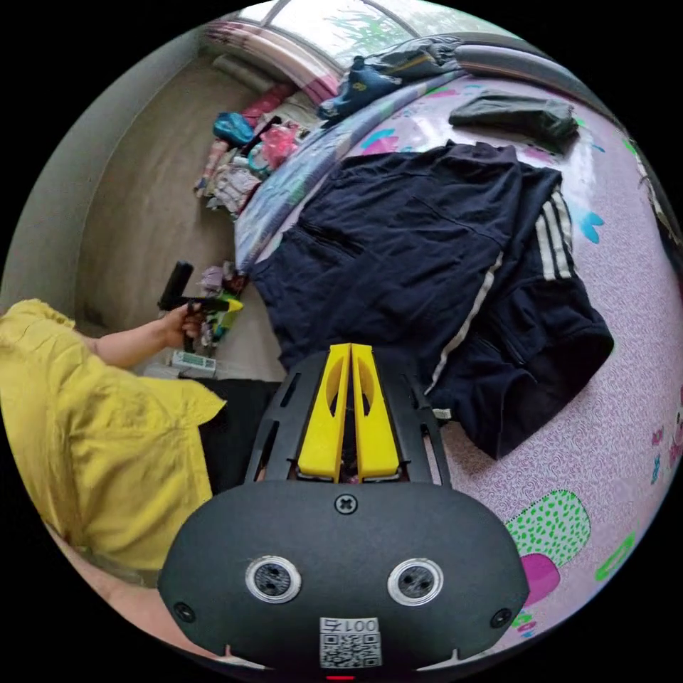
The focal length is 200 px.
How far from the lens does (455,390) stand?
22.5 centimetres

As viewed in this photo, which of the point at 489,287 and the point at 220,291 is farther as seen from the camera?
the point at 220,291

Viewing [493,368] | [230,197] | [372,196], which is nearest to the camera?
[493,368]

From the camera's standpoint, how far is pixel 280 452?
0.207 ft

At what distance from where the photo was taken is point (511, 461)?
0.170 metres

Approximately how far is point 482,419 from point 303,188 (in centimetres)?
98.6

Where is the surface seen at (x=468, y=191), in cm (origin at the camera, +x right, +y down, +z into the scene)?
(21.5, -27.5, 24.1)

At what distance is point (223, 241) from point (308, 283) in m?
2.981

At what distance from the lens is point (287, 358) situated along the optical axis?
46.8cm

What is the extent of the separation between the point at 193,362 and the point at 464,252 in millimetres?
3633

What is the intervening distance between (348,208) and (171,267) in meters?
3.262

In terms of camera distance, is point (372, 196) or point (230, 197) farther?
point (230, 197)

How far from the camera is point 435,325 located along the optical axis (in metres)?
0.244

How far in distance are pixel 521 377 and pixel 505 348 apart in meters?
0.055

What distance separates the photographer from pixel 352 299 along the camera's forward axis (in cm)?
34.8

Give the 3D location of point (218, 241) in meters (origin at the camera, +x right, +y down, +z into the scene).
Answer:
(-1.874, -1.623, 2.391)

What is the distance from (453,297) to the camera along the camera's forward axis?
231 millimetres

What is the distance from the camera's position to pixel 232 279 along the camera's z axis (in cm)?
274.2

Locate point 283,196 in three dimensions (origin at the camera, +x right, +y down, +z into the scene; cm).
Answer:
(-28.6, -71.9, 75.4)

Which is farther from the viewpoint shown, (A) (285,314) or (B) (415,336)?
(A) (285,314)

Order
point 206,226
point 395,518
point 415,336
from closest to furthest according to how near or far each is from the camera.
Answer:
point 395,518 → point 415,336 → point 206,226

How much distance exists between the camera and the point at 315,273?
0.475 m

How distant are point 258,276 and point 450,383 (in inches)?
28.07
